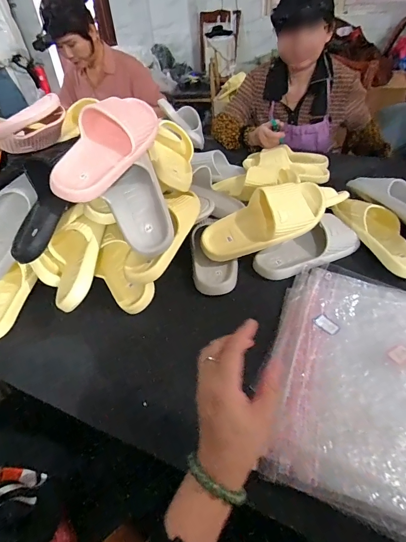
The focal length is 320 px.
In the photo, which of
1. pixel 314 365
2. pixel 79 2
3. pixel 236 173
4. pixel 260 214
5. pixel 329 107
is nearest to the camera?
pixel 314 365

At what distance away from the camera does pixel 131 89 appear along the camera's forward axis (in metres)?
1.40

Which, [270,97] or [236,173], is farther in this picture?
[270,97]

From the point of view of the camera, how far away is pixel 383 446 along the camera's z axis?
0.41 m

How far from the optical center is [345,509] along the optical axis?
382mm

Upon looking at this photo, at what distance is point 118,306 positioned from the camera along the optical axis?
0.59 metres

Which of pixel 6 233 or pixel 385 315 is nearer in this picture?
pixel 385 315

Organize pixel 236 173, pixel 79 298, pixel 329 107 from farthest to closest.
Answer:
pixel 329 107 → pixel 236 173 → pixel 79 298

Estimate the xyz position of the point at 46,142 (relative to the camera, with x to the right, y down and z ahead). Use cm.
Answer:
(-28.1, -23.2, 56.3)

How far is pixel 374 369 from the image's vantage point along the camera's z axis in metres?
0.47

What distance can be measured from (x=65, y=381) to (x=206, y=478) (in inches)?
12.14

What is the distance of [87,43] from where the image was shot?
4.088 feet

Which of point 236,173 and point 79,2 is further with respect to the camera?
point 79,2

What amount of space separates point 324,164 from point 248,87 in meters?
0.46

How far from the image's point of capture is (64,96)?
1.51m

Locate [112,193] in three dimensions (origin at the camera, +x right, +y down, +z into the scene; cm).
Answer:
(-16.3, -14.1, 56.8)

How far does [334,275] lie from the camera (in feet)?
1.89

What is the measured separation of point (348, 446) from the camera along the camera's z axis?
1.329ft

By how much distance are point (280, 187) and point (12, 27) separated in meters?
1.71

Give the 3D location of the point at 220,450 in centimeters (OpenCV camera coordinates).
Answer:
(1.6, 16.6, 31.5)

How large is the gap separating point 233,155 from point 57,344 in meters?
0.82

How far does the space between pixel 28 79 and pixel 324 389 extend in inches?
79.29

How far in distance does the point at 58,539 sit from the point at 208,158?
0.86 metres
